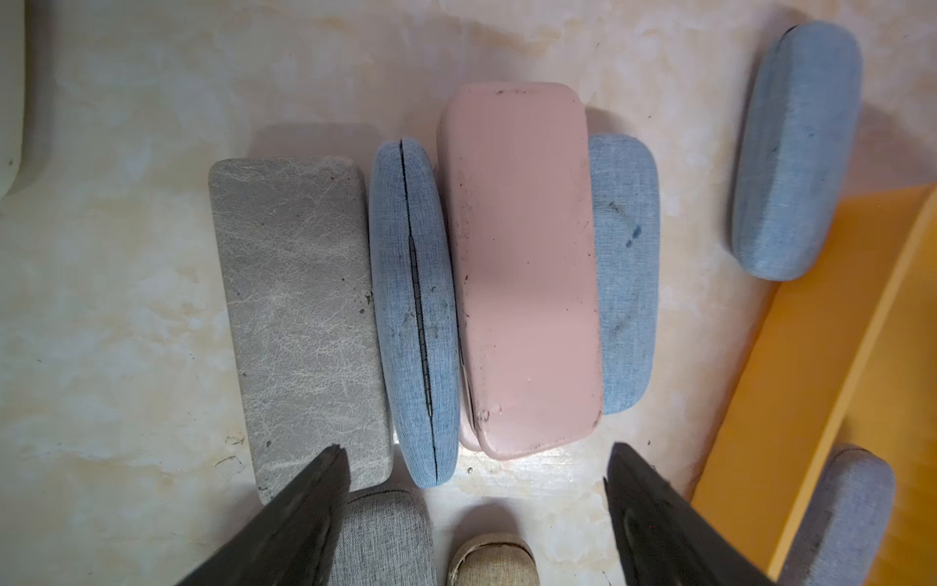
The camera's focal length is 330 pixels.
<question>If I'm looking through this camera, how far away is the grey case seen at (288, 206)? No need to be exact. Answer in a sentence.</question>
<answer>From the viewpoint of this photo, the grey case seen at (288, 206) is 15 centimetres away.</answer>
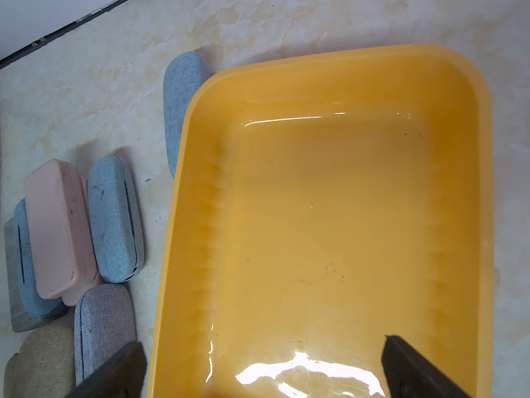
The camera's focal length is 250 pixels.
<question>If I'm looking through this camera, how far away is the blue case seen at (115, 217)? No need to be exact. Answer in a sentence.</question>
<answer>From the viewpoint of this photo, the blue case seen at (115, 217) is 31 centimetres away.</answer>
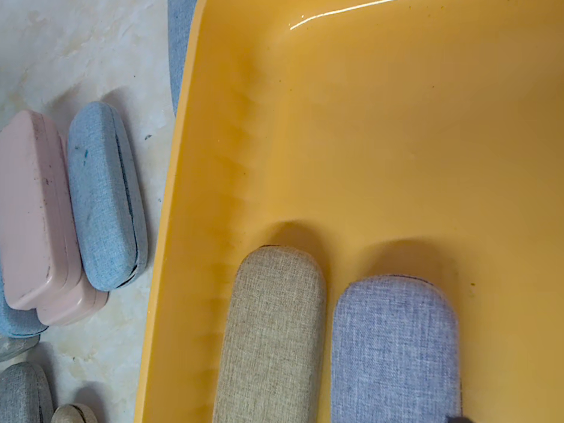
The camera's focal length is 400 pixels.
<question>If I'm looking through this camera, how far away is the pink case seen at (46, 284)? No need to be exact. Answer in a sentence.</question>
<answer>From the viewpoint of this photo, the pink case seen at (46, 284) is 32 centimetres away.</answer>
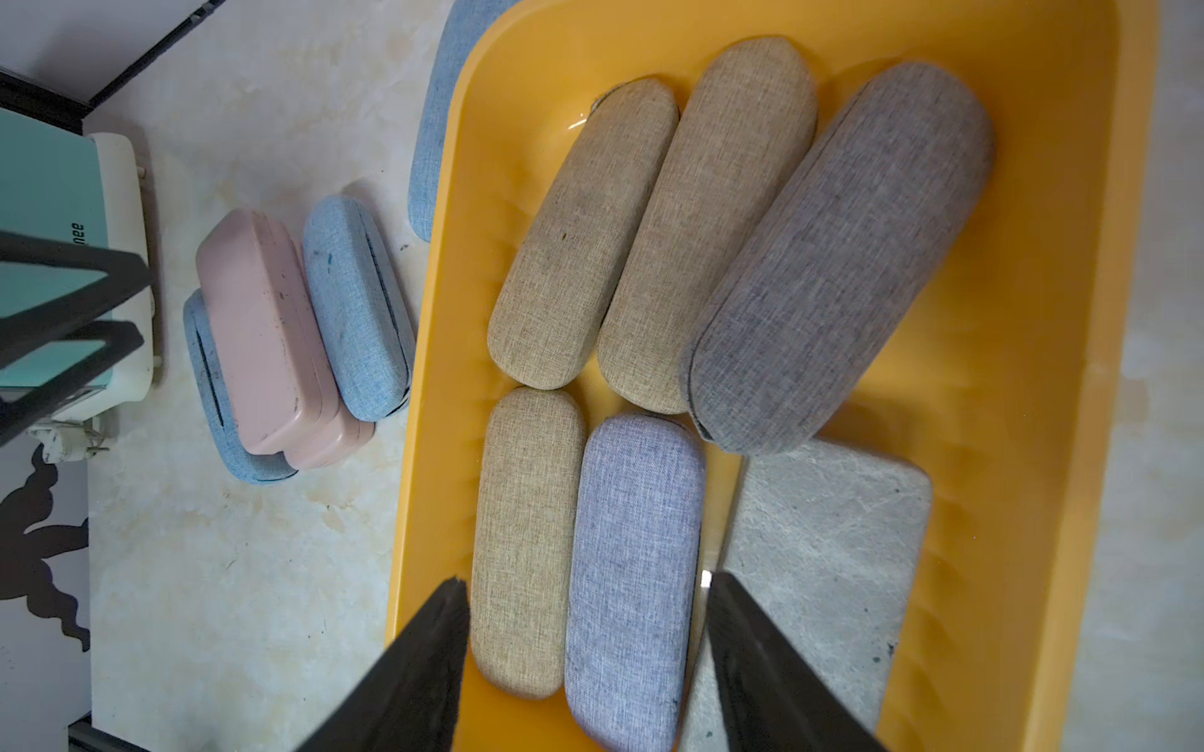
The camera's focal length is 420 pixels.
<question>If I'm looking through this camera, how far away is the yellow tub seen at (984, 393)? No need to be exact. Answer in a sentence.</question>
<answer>From the viewpoint of this photo, the yellow tub seen at (984, 393) is 16 centimetres away.</answer>
